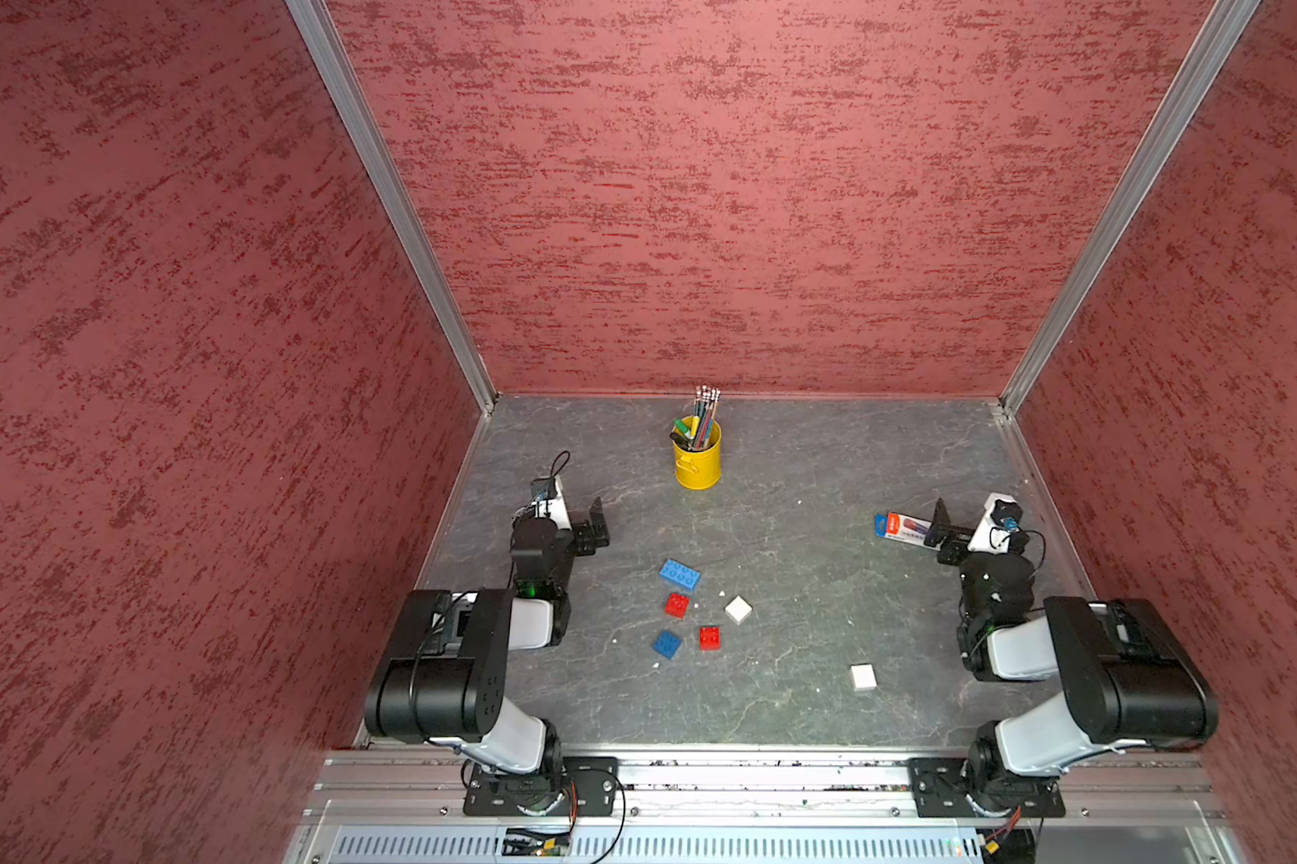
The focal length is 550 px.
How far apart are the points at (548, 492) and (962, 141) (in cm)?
81.9
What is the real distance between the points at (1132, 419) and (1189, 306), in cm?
19.6
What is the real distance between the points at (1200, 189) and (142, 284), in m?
1.279
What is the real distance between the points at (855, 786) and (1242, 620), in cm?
55.4
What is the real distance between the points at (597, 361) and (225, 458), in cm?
67.8
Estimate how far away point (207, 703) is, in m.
0.595
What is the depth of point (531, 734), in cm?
63.5
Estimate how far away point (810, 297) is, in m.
1.056
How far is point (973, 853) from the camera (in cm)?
71.5
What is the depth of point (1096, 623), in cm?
50.7
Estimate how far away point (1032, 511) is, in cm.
106.0
